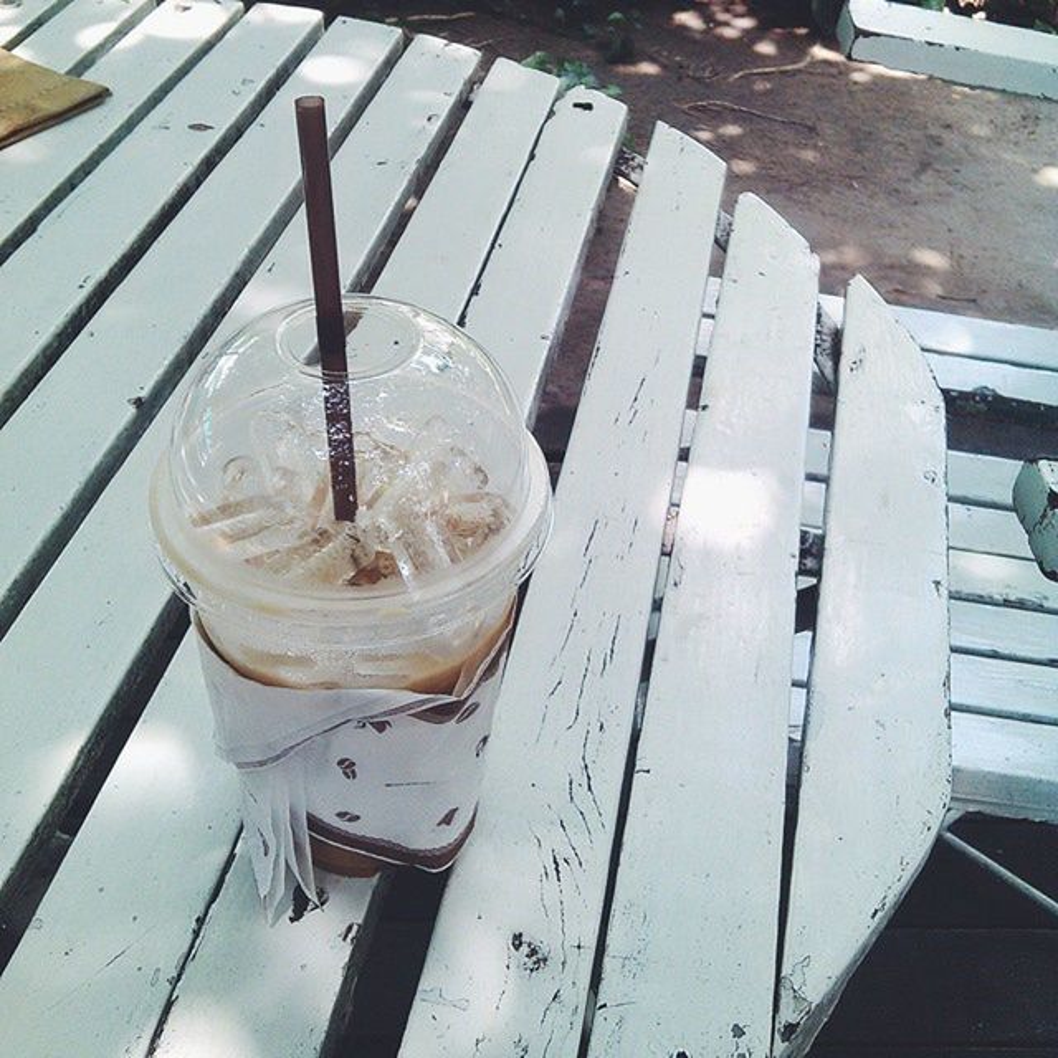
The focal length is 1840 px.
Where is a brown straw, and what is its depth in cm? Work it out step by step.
Position in the image: (328, 301)
Endpoints: (308, 96), (347, 519)
Apparent size = √((347 − 308)² + (519 − 96)²) = 425 px
Physical size ≈ 9.9 cm
Distance = focal length × physical size ÷ apparent size = 1840 × 9.9 ÷ 425 = 42.9 cm
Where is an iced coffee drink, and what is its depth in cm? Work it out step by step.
Position in the image: (359, 590)
Endpoints: (349, 298), (359, 868)
Apparent size = √((359 − 349)² + (868 − 298)²) = 570 px
Physical size ≈ 14.4 cm
Distance = focal length × physical size ÷ apparent size = 1840 × 14.4 ÷ 570 = 46.5 cm
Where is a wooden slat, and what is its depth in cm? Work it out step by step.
Position in the image: (574, 658)
Endpoints: (488, 1048), (686, 142)
Apparent size = √((686 − 488)² + (1048 − 142)²) = 927 px
Physical size ≈ 28.4 cm
Distance = focal length × physical size ÷ apparent size = 1840 × 28.4 ÷ 927 = 56.4 cm
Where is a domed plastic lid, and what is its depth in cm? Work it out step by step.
Position in the image: (404, 468)
Endpoints: (156, 481), (539, 452)
Apparent size = √((539 − 156)² + (481 − 452)²) = 384 px
Physical size ≈ 9.8 cm
Distance = focal length × physical size ÷ apparent size = 1840 × 9.8 ÷ 384 = 47.0 cm
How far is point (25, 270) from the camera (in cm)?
71.8
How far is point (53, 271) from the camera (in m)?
0.718
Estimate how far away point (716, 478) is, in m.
0.654
